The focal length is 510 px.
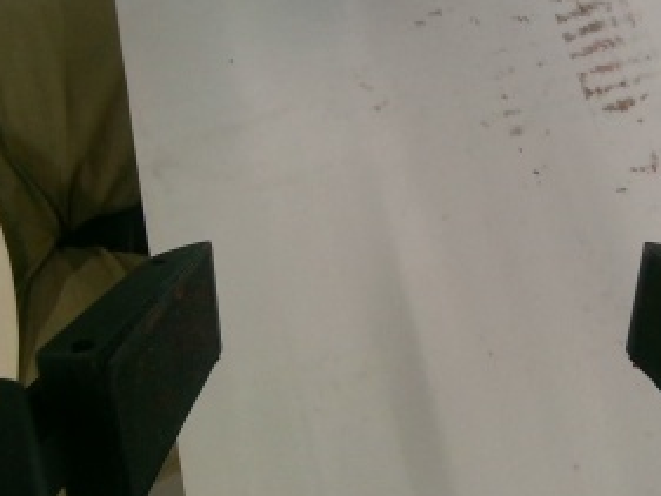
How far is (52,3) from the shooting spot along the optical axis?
0.381 m

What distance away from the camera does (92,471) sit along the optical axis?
2.79 inches

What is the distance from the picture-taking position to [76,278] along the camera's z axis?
1.177ft

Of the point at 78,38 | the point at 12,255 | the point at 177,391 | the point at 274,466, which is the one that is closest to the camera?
the point at 177,391

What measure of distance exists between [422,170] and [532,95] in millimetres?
69

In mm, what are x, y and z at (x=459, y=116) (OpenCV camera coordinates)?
(64, -65, 247)

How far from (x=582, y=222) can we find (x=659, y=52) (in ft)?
0.332

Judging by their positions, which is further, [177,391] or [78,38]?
[78,38]

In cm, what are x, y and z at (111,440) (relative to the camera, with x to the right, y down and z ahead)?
(-2.8, 2.5, 6.9)

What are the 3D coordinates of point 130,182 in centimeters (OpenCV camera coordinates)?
(-15.6, -5.2, 41.8)

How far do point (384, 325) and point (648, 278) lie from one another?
0.149 metres

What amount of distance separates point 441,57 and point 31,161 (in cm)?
28.9

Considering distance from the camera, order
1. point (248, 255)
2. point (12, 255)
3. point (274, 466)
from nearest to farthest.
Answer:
1. point (274, 466)
2. point (248, 255)
3. point (12, 255)

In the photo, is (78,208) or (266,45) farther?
(78,208)

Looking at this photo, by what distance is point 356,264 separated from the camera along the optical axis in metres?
0.237

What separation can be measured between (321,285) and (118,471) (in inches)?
6.62

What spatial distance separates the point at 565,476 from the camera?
20.9 centimetres

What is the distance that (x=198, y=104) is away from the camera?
0.858ft

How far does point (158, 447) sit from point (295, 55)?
0.224 m

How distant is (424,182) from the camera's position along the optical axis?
242 mm

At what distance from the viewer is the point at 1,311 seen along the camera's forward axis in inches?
12.27

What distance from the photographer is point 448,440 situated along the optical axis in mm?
217

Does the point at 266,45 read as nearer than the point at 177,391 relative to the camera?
No
